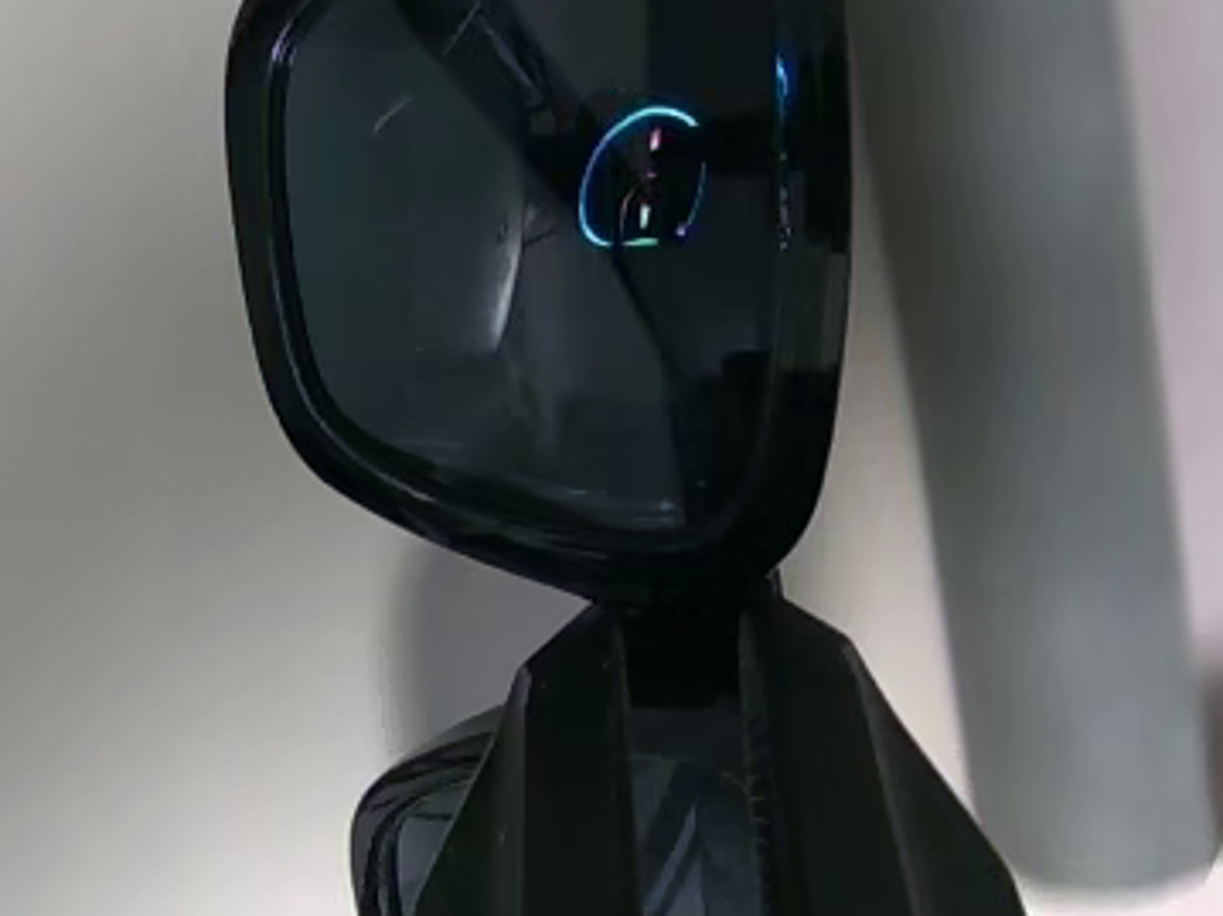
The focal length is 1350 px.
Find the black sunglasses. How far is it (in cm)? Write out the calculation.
Location: (543, 243)
Edge pixels: (234, 199), (851, 180)
Apparent size = √((851 - 234)² + (199 - 180)²) = 617 px
True size ≈ 5.5 cm
Depth = focal length · true size / apparent size = 1350 · 5.5 / 617 = 12.0 cm
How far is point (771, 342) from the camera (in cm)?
11.4
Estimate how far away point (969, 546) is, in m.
0.179
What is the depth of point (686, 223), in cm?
11.3
